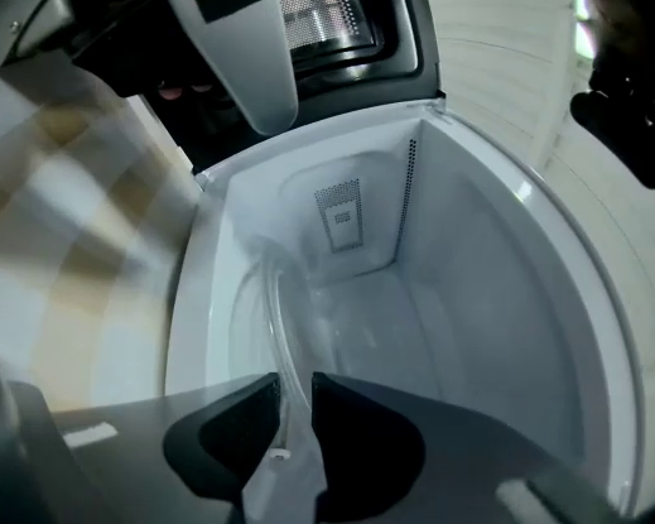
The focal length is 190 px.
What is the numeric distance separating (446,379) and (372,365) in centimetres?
11.0

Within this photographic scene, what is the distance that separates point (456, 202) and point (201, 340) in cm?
20.3

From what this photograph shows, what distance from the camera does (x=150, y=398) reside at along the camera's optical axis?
6.3 centimetres

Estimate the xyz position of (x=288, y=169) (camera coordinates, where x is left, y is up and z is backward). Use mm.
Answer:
(32, 81, -156)

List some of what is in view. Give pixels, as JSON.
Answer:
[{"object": "clear glass turntable plate", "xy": [271, 294]}]

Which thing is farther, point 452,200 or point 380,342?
point 380,342

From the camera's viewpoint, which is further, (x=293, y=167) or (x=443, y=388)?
(x=443, y=388)

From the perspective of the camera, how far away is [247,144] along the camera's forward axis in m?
0.139

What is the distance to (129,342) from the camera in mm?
66

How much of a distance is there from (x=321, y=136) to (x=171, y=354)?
0.184 m

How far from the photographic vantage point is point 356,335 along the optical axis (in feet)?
1.002

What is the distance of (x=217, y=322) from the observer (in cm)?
8.8

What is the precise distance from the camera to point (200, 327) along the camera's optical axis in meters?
0.081

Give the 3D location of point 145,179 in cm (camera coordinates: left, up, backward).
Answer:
(13.1, 6.5, -9.9)

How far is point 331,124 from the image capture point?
13.9 centimetres

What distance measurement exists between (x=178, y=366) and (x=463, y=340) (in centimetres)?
26.6

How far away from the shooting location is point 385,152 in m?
0.161

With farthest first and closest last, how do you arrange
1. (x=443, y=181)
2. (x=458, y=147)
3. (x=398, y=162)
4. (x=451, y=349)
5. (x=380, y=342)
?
(x=380, y=342) > (x=451, y=349) > (x=398, y=162) > (x=443, y=181) > (x=458, y=147)
